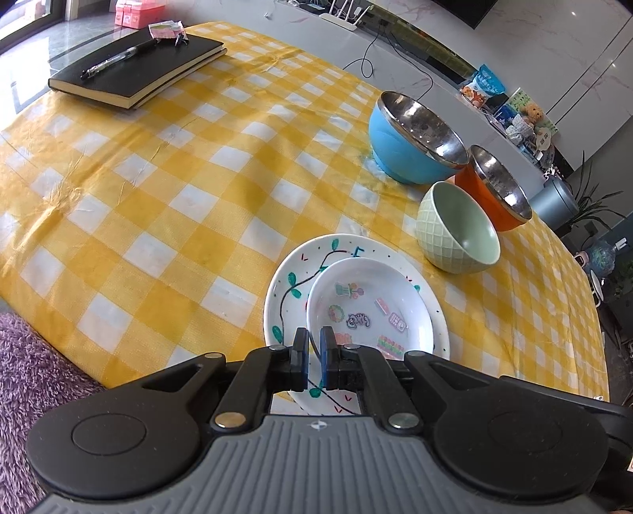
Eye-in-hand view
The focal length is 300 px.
How far does the black notebook seen at column 139, row 69 lie from the point of view of this shot in inches? A rough figure will do. Answer: 9 inches
How far does the large vine-painted plate seen at column 289, row 289 lie from the point of view of this shot in inches? A rough figure will do. Answer: 7 inches
How far does the yellow-and-white checked tablecloth seen at column 166, row 206 lie from the point of view of this shot in inches? A rough figure will do. Answer: 8 inches
How far does the blue bowl seen at column 408, row 138 lie from the point of view of this shot in inches? A rough figure will do. Answer: 10 inches
How far does the small stickered plate seen at column 368, row 312 lie from the point of view of this shot in inches? A rough figure will do. Answer: 8 inches
How far does pixel column 287, row 125 lie from the point of view of this shot in inches? A rough figure will do. Answer: 12 inches
